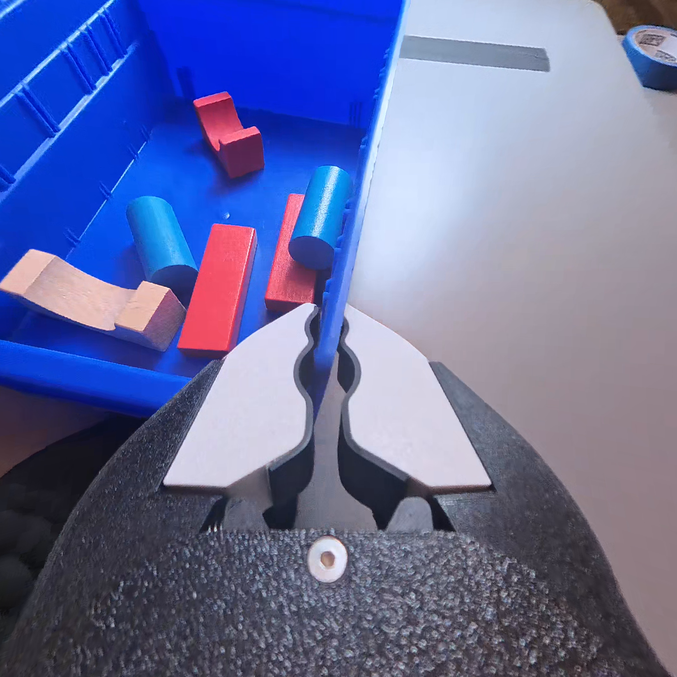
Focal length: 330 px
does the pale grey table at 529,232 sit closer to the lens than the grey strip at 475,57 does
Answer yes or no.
Yes
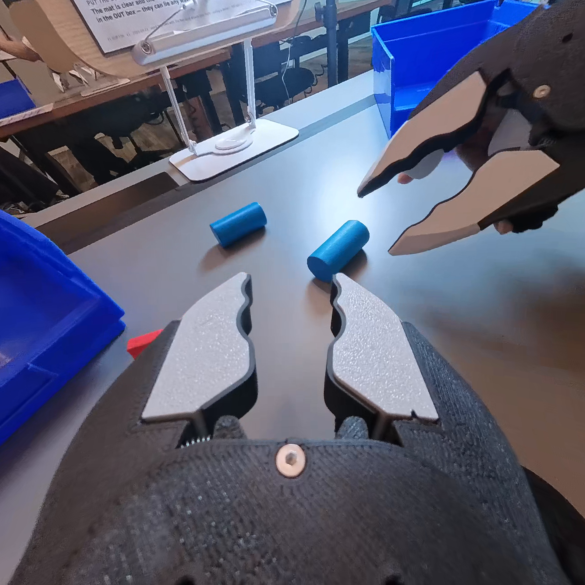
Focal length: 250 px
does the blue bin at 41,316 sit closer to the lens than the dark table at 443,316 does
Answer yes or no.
No
